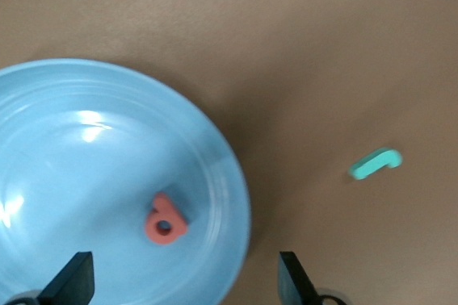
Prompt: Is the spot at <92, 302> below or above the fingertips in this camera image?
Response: below

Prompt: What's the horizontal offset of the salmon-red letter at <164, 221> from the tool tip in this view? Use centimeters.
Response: 2 centimeters left

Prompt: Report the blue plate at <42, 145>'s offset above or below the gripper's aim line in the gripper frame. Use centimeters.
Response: 6 centimeters up

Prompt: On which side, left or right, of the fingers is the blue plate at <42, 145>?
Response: left

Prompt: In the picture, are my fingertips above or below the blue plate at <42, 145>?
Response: below

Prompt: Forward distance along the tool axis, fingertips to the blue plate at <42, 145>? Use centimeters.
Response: about 3 centimeters

